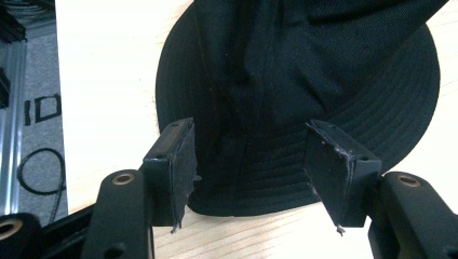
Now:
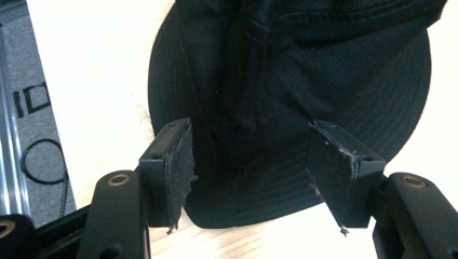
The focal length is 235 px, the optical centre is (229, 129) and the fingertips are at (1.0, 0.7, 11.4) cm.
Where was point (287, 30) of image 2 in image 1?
[299, 4]
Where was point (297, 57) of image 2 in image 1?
[308, 34]
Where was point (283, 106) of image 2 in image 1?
[292, 83]
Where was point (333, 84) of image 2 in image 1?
[344, 64]
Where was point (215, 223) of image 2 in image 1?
[213, 210]
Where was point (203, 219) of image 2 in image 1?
[202, 204]
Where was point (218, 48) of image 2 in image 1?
[231, 16]
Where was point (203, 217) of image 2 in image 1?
[202, 202]
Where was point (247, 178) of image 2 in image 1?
[249, 160]
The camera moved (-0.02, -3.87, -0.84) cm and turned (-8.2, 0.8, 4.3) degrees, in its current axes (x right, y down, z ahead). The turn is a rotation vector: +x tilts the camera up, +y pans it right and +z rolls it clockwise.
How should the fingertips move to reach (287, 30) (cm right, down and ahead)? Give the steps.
Same point in image 1: (299, 4)
Lens distortion: small
Without the rotation = (299, 4) rotated by (8.2, -0.8, -4.3) degrees = (290, -48)
Shift in y = -48 - 30 = -78 px
Pixels from centre = -48 - 129 = -177 px
Depth = (focal length × move down - pixels from centre × move ahead) / shift = (235 × (-3.87) - (-177) × (-0.84)) / (-78) = (-909.45 - 148.68) / (-78) = -1058.13 / (-78) = 13.6 cm
Right of the camera = (x - centre x) × depth / focal length = (287 - 229) × 13.6 / 235 = 3.4 cm
Down from the camera = (y - centre y) × depth / focal length = (30 - 129) × 13.6 / 235 = -5.7 cm
From the fingertips = (right, down, depth) - fingertips = (3.4, -5.7, 13.6) - (1.0, 0.7, 11.4) = (2.4, -6.4, 2.2) cm
Between the fingers? no
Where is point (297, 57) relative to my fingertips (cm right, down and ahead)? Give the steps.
Same point in image 1: (308, 34)
Lens distortion: small
Without the rotation = (308, 34) rotated by (8.2, -0.8, -4.3) degrees = (301, -13)
Shift in y = -13 - 57 = -70 px
Pixels from centre = -13 - 129 = -142 px
Depth = (focal length × move down - pixels from centre × move ahead) / shift = (235 × (-3.87) - (-142) × (-0.84)) / (-70) = (-909.45 - 119.28) / (-70) = -1028.73 / (-70) = 14.7 cm
Right of the camera = (x - centre x) × depth / focal length = (297 - 229) × 14.7 / 235 = 4.3 cm
Down from the camera = (y - centre y) × depth / focal length = (57 - 129) × 14.7 / 235 = -4.5 cm
From the fingertips = (right, down, depth) - fingertips = (4.3, -4.5, 14.7) - (1.0, 0.7, 11.4) = (3.3, -5.2, 3.3) cm
Between the fingers? no
